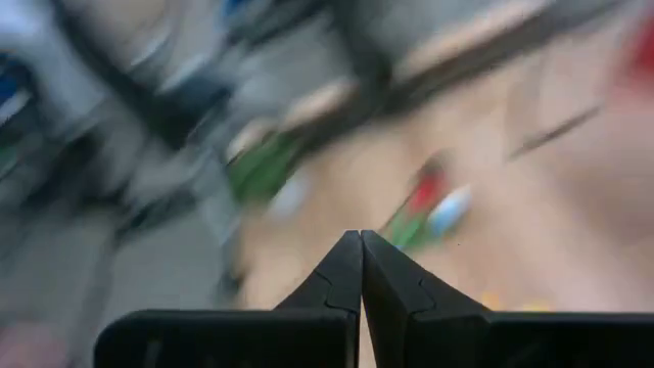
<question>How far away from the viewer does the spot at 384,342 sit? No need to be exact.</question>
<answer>3 inches</answer>
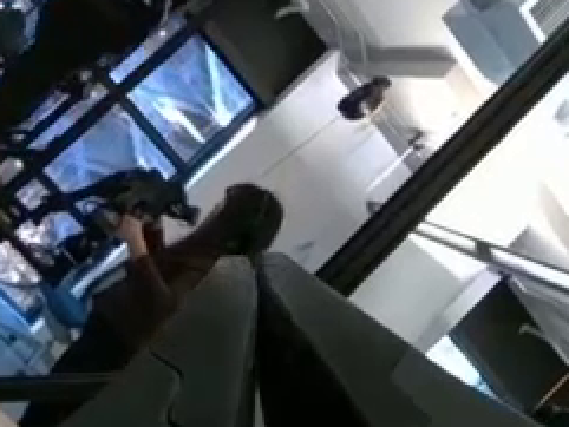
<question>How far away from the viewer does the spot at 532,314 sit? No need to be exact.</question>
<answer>186 inches</answer>
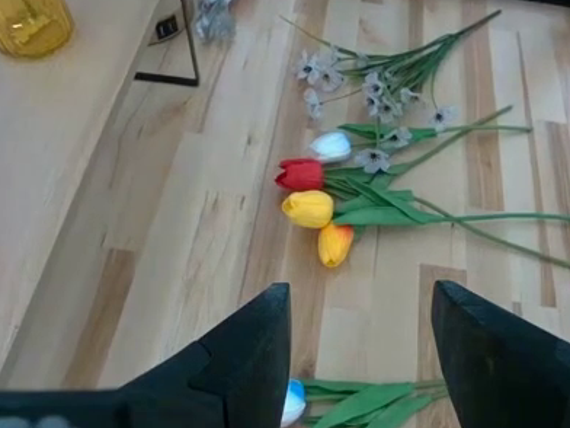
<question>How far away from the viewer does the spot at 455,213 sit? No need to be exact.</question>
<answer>19 inches</answer>
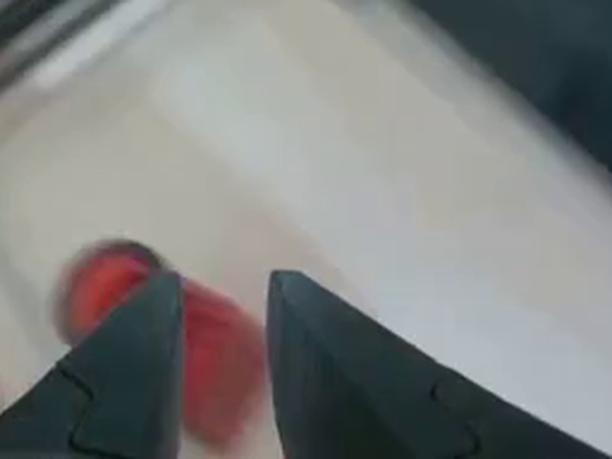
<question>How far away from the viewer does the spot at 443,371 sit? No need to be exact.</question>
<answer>3 inches</answer>
